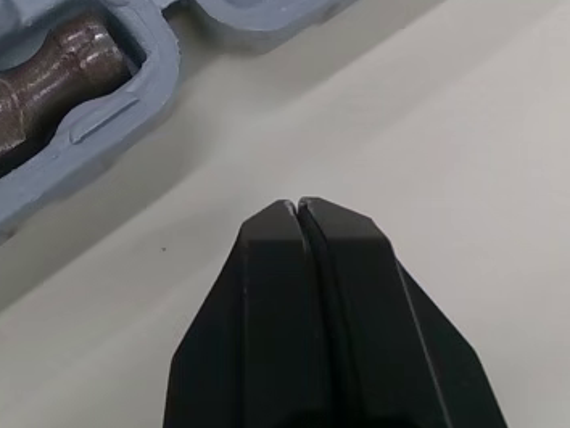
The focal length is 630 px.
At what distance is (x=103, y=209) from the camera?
13.7cm

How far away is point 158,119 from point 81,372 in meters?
0.056

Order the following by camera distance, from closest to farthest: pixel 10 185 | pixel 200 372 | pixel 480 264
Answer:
pixel 200 372
pixel 10 185
pixel 480 264

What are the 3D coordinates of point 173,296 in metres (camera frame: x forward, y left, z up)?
(0.137, 0.024, -0.018)

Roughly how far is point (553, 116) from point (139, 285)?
0.102 meters

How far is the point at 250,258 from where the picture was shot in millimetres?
76

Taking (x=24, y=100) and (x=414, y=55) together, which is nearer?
(x=24, y=100)

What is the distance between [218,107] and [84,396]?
68mm

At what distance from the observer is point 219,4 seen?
135 millimetres

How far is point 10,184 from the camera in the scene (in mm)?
123

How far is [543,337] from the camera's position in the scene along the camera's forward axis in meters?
0.142

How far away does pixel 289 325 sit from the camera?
6.7 cm

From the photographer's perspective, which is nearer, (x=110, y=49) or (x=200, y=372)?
(x=200, y=372)

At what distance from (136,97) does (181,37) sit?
0.025 meters

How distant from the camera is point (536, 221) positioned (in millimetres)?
145

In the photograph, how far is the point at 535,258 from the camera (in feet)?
0.473

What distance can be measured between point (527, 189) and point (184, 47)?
0.085m

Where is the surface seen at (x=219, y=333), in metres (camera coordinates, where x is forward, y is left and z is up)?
(0.070, 0.007, -0.013)

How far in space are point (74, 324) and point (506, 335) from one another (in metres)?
0.093

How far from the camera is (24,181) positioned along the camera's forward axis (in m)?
0.123

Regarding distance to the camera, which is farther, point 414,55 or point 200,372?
point 414,55

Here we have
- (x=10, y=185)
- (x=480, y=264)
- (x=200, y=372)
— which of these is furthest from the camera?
(x=480, y=264)

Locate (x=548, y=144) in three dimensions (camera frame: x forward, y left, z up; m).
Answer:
(0.148, -0.061, 0.016)
